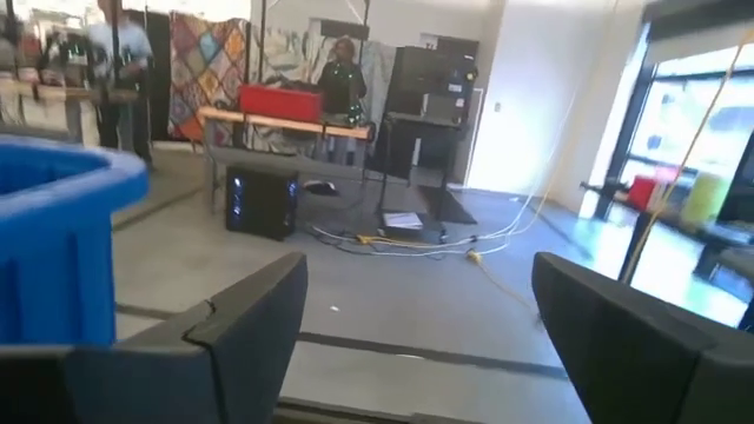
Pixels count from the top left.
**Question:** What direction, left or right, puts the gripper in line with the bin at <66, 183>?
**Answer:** Left.

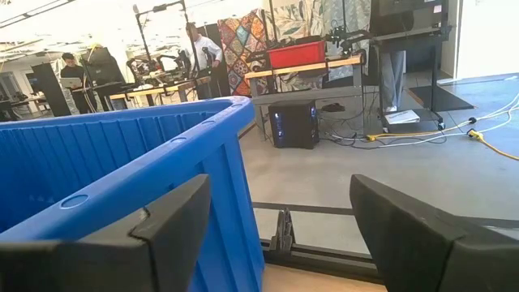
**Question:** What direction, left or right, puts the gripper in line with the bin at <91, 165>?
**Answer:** Left.

